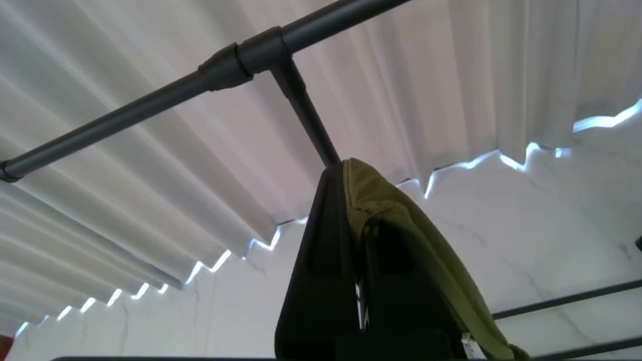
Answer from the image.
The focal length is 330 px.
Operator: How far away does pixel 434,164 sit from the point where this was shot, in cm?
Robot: Approximately 144.6 cm
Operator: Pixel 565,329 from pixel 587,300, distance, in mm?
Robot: Approximately 117 mm
